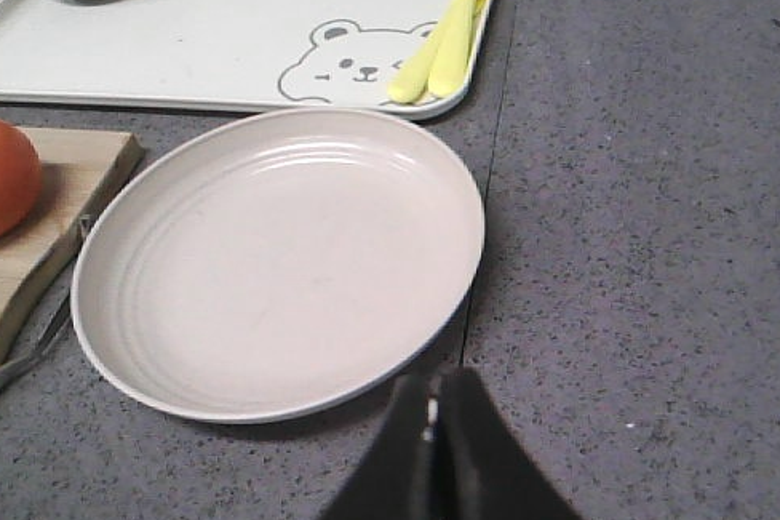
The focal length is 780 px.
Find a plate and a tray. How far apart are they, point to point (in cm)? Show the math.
Plate: at (290, 255), depth ≈ 39.8 cm
Tray: at (280, 15), depth ≈ 57.0 cm
Difference across the image ≈ 17.1 cm
Depth difference = 57.0 − 39.8 = 17.2 cm
Distance = √(difference across the image² + depth difference²) = √(17.1² + 17.2²) = 24.3 cm
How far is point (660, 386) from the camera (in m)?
0.323
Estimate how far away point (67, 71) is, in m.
0.554
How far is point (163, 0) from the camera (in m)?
0.608
